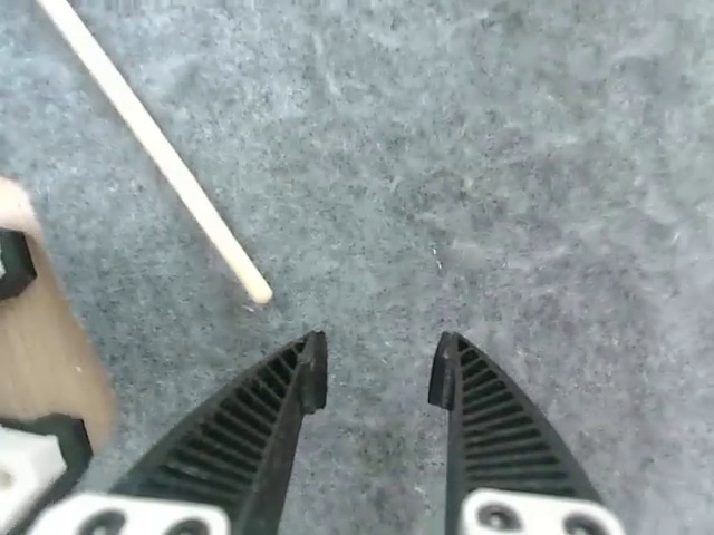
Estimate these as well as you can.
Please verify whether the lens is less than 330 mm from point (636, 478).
Yes
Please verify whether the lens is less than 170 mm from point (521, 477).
Yes
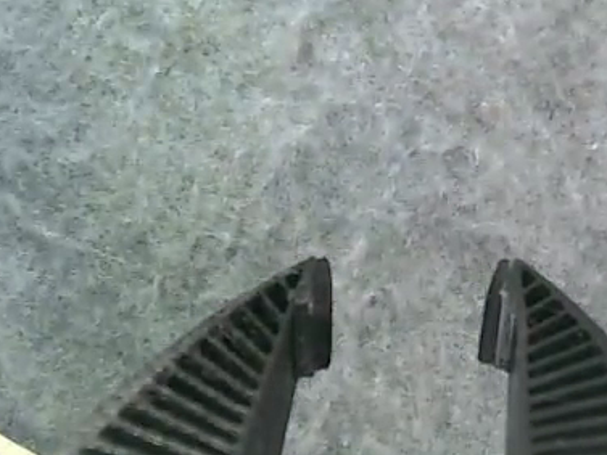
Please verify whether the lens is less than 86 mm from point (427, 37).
No
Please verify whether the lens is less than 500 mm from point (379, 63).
Yes
